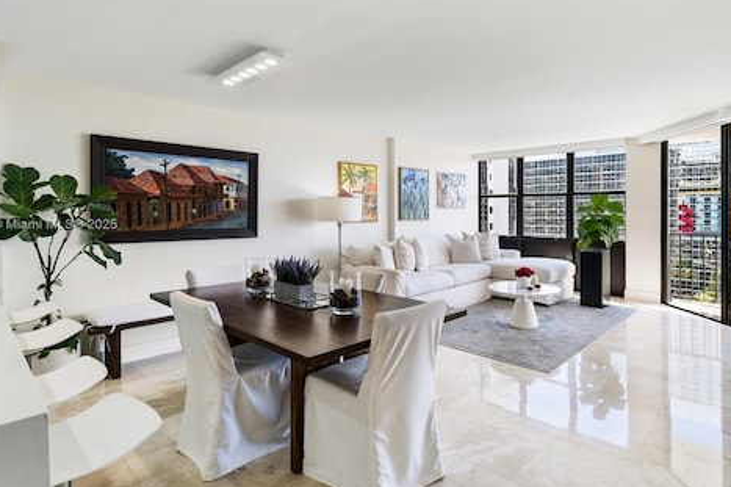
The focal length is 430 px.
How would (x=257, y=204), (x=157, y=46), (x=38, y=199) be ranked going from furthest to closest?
(x=257, y=204)
(x=38, y=199)
(x=157, y=46)

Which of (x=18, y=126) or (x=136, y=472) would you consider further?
(x=18, y=126)

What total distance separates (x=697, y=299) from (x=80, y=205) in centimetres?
647

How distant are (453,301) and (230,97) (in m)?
3.46

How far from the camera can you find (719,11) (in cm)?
197

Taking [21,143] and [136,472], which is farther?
[21,143]

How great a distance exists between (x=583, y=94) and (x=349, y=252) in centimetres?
318

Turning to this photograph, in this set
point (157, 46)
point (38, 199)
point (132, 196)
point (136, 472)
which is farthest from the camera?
point (132, 196)

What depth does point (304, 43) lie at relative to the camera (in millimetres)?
2672

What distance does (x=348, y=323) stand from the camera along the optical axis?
2.35 m

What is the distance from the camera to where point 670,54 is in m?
2.54

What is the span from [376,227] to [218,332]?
13.5 ft

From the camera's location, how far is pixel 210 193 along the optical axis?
4474mm

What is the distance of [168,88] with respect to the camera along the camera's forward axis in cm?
379

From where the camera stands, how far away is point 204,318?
84.6 inches

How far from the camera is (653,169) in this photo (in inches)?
210

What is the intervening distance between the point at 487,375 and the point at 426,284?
6.15 feet

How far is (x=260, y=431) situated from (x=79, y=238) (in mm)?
2513

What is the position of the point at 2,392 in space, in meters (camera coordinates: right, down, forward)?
(-0.80, 0.33, 1.08)

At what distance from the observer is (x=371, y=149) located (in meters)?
5.96

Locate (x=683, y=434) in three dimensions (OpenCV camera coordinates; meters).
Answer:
(1.87, 1.12, 2.34)

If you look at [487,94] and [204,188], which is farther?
[204,188]

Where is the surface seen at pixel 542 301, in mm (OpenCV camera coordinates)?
(2409, 781, 5550)
